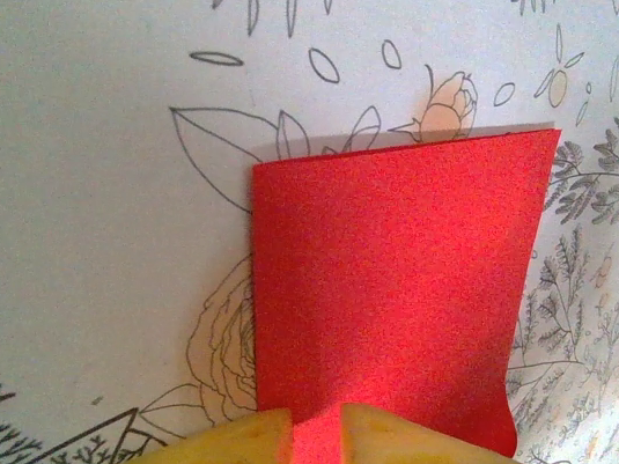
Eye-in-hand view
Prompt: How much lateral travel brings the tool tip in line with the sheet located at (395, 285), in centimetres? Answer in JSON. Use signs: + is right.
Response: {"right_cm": 1.8}

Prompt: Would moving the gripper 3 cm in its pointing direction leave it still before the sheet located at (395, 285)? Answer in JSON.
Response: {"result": false}

